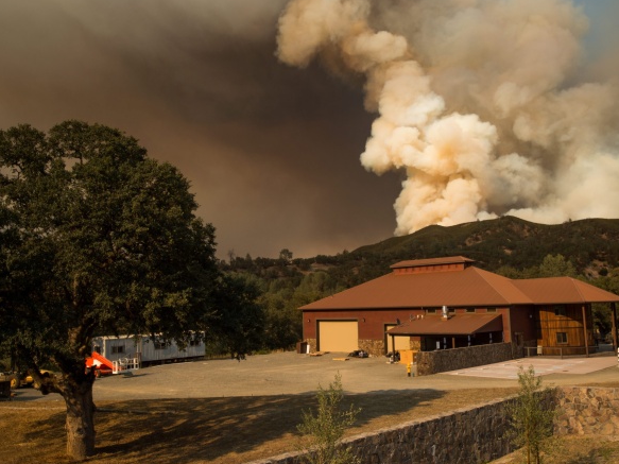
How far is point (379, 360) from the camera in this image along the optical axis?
47.2 metres

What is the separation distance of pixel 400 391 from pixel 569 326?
24.9 metres

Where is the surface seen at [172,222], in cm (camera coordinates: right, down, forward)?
(-462, -33, 1819)

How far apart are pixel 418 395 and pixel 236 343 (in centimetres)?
1023

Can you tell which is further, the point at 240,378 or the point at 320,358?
the point at 320,358

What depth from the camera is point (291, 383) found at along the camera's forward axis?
33.8m

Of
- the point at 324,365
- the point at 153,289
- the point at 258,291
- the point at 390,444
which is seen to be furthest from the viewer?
the point at 324,365

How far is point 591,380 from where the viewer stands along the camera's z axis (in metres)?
28.3

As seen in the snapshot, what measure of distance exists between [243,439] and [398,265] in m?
44.4

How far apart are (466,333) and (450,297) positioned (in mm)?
9049

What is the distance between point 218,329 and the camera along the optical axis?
19.9 meters

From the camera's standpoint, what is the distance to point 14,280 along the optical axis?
16.7 m

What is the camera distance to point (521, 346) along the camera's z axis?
44104mm

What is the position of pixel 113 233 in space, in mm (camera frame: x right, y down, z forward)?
(-6387, 29, 17601)

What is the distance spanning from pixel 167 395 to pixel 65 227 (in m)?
16.1

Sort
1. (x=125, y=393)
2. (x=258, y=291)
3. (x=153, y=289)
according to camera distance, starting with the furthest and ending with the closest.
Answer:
(x=125, y=393) > (x=258, y=291) > (x=153, y=289)

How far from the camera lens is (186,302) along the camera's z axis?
17.3m

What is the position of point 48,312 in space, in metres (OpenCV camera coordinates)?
(-8.18, 2.53, 17.11)

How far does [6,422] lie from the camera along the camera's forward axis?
23657mm

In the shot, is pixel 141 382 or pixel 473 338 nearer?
pixel 141 382

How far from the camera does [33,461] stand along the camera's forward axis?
18.7 metres

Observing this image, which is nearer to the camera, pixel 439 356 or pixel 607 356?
pixel 439 356

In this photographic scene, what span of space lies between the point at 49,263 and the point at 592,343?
4466cm
